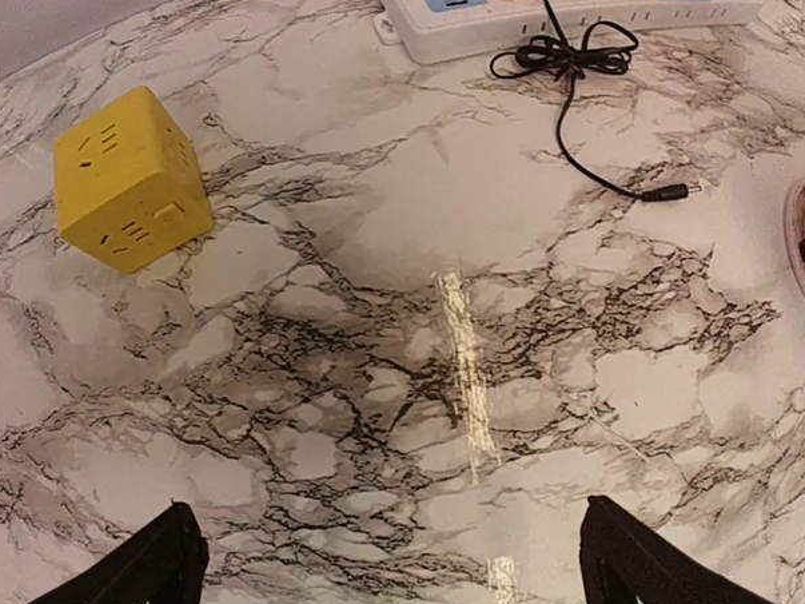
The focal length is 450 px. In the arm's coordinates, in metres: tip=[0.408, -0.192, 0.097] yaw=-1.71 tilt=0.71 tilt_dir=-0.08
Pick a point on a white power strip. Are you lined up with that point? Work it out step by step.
White power strip: pixel (450, 14)
Where the gripper would land if it went straight down: (402, 483)
Offset right in the image ≈ 0.034 m
Offset up in the image ≈ 0.231 m
Image right, in the arm's axes = (cos(yaw), sin(yaw)) = (cos(-1.71), sin(-1.71)) = (-0.139, -0.990)
Image up, in the arm's axes = (-sin(yaw), cos(yaw)) = (0.990, -0.139)
Move = offset right × image right + offset up × image up = 0.034 × (-0.139, -0.990) + 0.231 × (0.990, -0.139) = (0.224, -0.066) m
Target = tip + move = (0.408, -0.192) + (0.224, -0.066) = (0.632, -0.258) m
Distance to move = √(0.224² + (-0.066)²) = 0.234 m
Lined up (within 0.02 m)? 0.234 ≥ 0.02, so no
